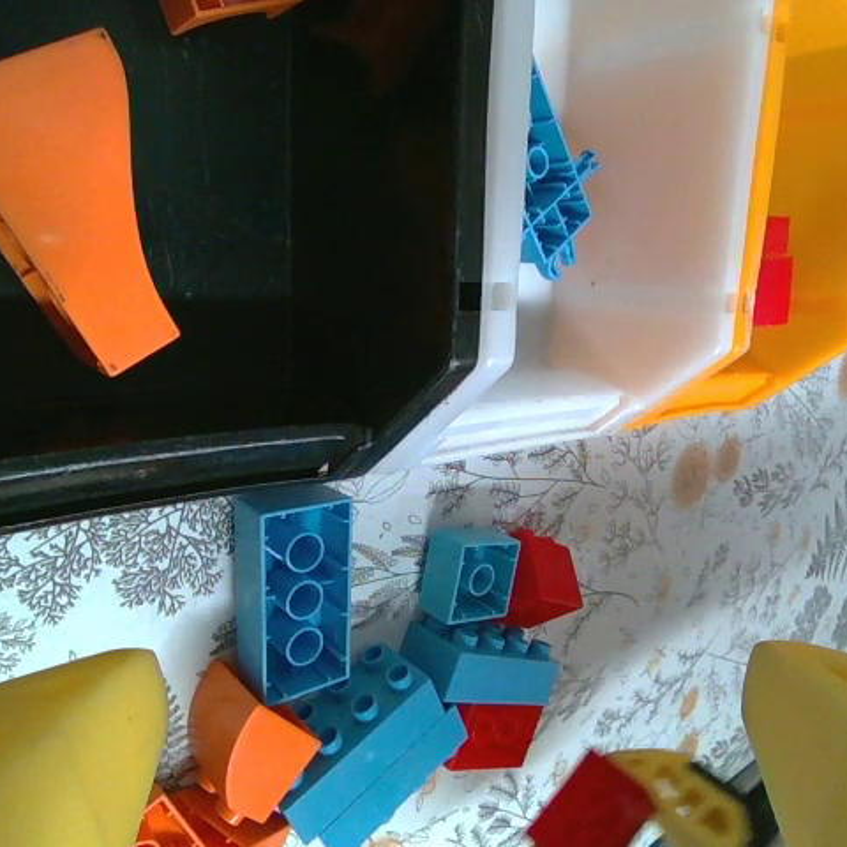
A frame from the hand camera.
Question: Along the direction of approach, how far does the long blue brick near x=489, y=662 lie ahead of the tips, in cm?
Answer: I'd say 12.8 centimetres.

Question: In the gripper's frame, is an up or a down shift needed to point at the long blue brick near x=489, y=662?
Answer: Move down.

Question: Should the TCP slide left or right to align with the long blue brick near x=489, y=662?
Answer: Right, that's it.

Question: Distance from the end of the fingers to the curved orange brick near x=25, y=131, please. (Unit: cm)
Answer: Distance is 13.3 centimetres.

